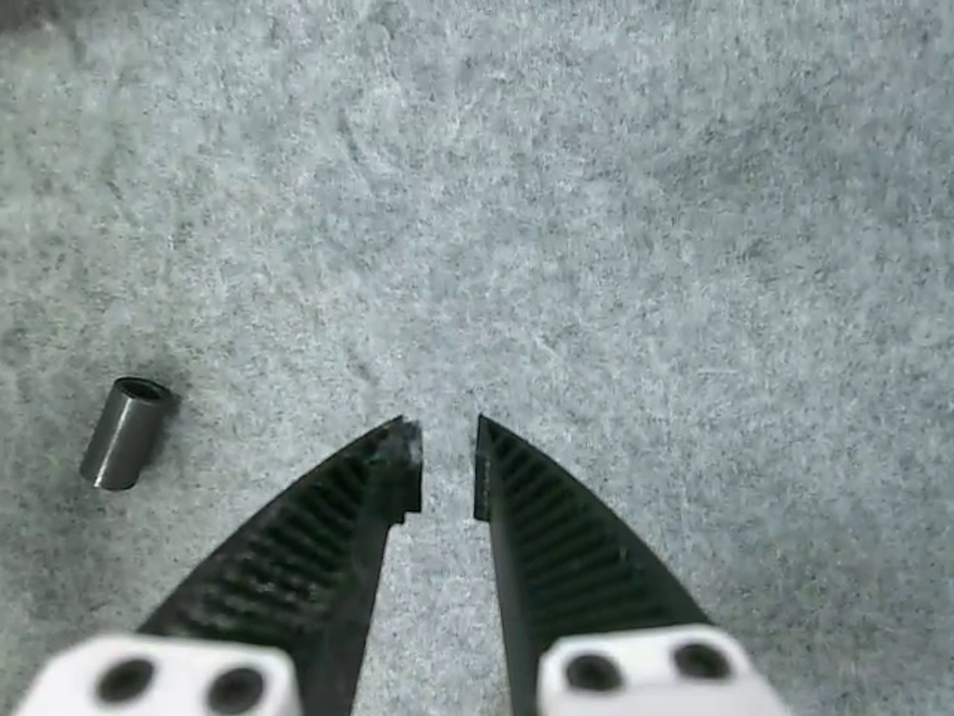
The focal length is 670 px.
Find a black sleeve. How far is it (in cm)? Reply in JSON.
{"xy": [128, 433], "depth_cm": 21.8}
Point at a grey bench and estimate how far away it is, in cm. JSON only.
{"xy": [717, 224], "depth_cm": 20.6}
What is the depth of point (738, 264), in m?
0.208
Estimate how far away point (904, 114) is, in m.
0.196
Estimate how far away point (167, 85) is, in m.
0.212
